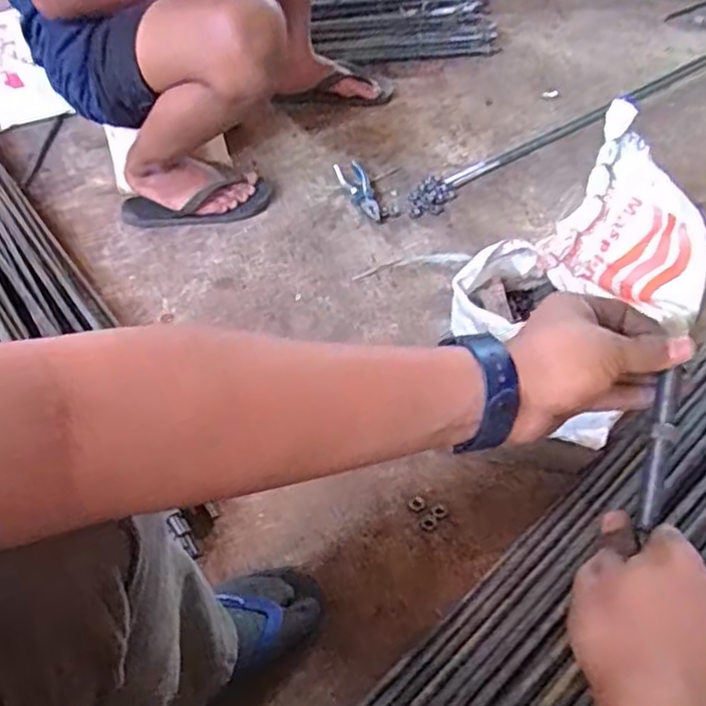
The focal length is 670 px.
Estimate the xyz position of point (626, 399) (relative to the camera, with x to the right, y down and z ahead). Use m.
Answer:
(0.165, 0.029, 0.406)

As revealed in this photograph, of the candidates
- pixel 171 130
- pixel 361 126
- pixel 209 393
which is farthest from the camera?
pixel 361 126

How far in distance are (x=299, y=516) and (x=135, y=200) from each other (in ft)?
2.235

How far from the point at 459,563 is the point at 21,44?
1.354 m

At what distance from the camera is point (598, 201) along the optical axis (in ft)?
3.101

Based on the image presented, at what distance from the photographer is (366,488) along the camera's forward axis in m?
0.843

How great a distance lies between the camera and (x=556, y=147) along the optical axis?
1295 mm

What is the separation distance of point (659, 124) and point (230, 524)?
1.139 metres

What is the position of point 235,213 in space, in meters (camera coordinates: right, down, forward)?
(-0.210, -0.248, 1.193)

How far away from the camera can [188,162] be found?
1.159 metres

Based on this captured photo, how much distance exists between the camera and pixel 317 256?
1135mm

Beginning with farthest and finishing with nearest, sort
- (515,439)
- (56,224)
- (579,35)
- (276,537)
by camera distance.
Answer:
(579,35), (56,224), (276,537), (515,439)

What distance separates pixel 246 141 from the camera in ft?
4.519

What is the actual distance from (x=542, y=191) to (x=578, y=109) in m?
0.275

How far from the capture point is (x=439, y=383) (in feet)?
1.091

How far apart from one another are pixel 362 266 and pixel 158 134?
1.223 ft

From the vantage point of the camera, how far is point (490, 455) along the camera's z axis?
0.860 meters

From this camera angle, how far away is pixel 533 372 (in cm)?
35.3

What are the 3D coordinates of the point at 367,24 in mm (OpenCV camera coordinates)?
(33, -761, 1583)

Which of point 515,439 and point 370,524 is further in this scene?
point 370,524

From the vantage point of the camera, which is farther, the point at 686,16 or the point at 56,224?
the point at 686,16

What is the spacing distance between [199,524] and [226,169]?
66.4 centimetres

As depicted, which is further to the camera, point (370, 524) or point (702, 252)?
point (702, 252)
